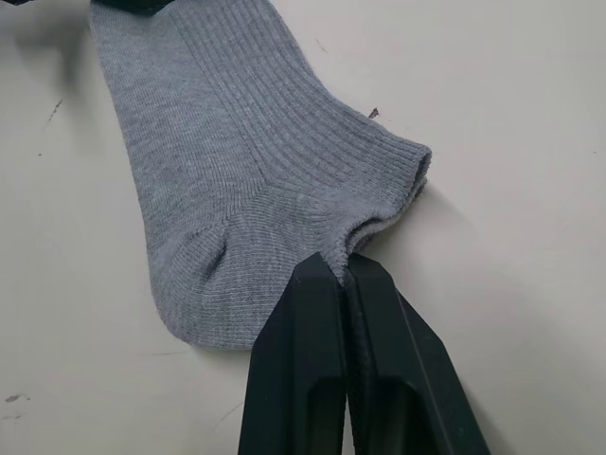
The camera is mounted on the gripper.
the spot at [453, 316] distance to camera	10.9 cm
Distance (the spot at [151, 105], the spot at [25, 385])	11.4 cm
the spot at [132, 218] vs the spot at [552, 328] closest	the spot at [552, 328]
